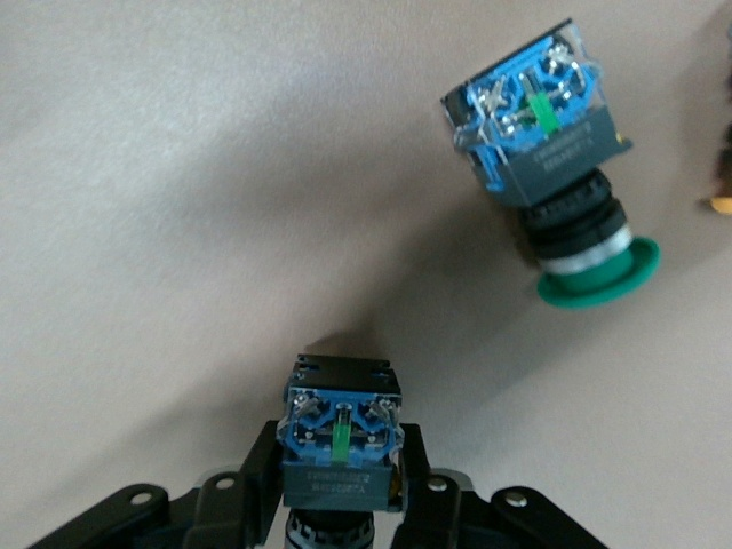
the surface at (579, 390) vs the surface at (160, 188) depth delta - 0.043m.
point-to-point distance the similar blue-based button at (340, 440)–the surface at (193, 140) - 0.100m.
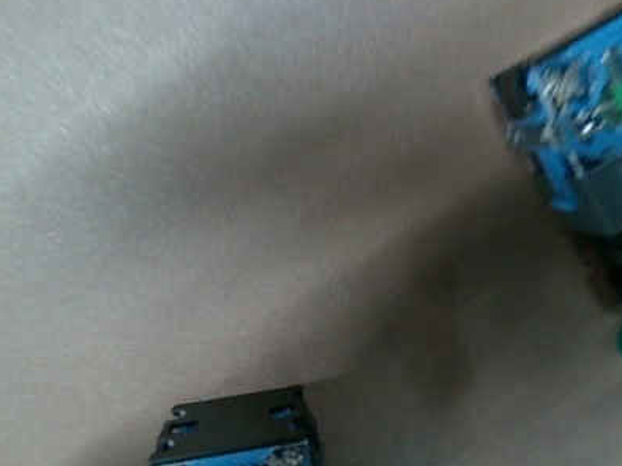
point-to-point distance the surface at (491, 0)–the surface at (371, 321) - 0.079m.
